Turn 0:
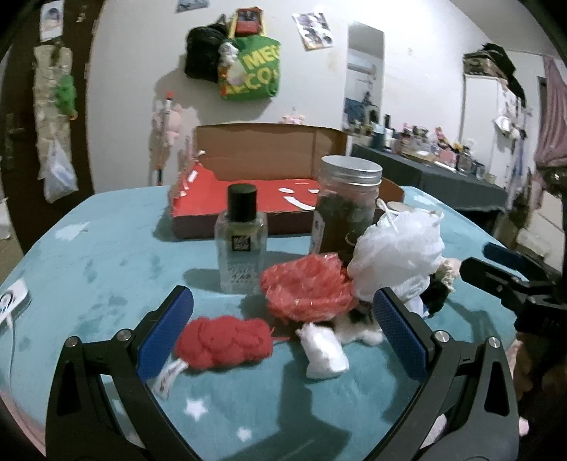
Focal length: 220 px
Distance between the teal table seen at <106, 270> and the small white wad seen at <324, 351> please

25.7cm or so.

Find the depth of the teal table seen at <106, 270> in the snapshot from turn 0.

The camera is 20.2cm from the teal table seen at <106, 270> in the snapshot from turn 0.

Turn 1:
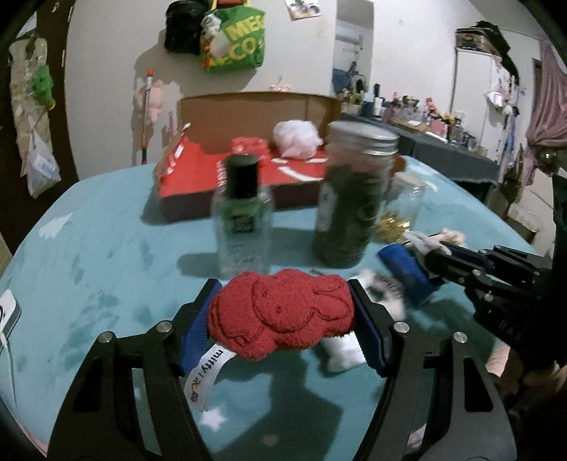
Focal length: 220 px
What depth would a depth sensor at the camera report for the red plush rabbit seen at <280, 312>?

Around 8.2cm.

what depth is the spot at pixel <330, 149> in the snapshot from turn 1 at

Roughly 15.9cm from the viewpoint.

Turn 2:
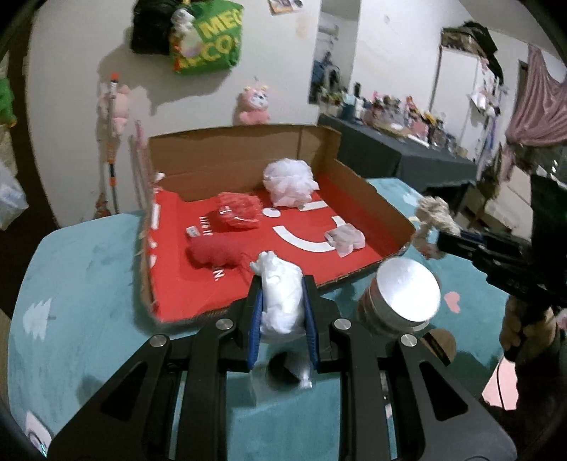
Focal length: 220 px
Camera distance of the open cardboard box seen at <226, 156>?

The camera is 36.9cm from the open cardboard box seen at <226, 156>.

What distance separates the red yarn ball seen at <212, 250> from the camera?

Maybe 26.4cm.

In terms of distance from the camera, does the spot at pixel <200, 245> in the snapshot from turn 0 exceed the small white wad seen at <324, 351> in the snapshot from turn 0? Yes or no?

Yes

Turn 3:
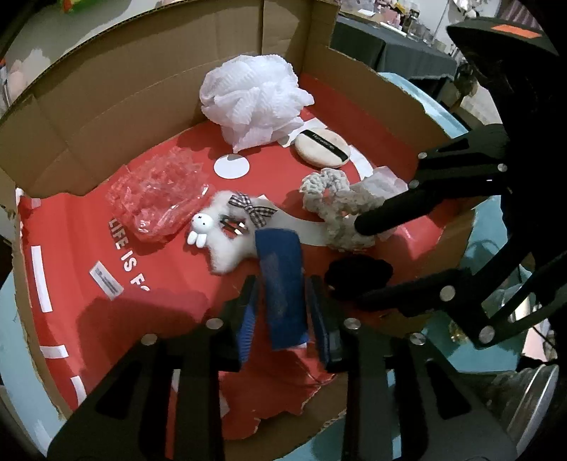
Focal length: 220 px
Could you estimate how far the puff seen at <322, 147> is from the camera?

It's about 19.4cm away.

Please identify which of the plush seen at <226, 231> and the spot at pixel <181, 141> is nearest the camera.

Pretty sure it's the plush seen at <226, 231>.

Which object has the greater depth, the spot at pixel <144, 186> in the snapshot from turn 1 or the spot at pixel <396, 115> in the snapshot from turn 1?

Probably the spot at pixel <396, 115> in the snapshot from turn 1.

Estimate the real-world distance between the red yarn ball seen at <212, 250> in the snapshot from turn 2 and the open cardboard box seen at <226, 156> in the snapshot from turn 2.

That's roughly 18.8cm.

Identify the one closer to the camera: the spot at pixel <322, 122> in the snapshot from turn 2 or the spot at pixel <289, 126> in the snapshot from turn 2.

The spot at pixel <289, 126> in the snapshot from turn 2, it seems.

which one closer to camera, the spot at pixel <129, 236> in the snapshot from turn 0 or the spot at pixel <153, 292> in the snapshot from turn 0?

Closer: the spot at pixel <153, 292> in the snapshot from turn 0

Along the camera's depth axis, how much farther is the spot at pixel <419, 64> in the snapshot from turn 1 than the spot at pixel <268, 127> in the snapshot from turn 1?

Around 64.5cm deeper.

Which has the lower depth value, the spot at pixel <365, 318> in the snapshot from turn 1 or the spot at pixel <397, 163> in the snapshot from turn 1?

Looks like the spot at pixel <365, 318> in the snapshot from turn 1.

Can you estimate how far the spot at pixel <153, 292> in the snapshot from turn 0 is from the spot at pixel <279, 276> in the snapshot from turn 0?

That's roughly 13.3cm.

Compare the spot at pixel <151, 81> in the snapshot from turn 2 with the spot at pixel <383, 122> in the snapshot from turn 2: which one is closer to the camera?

The spot at pixel <151, 81> in the snapshot from turn 2.

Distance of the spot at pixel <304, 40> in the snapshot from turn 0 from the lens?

Looks like 96.3cm.

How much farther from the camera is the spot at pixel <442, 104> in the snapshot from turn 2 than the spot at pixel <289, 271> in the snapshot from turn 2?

Around 122.9cm, I think.

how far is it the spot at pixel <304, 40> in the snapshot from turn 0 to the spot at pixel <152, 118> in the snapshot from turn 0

~103.4cm

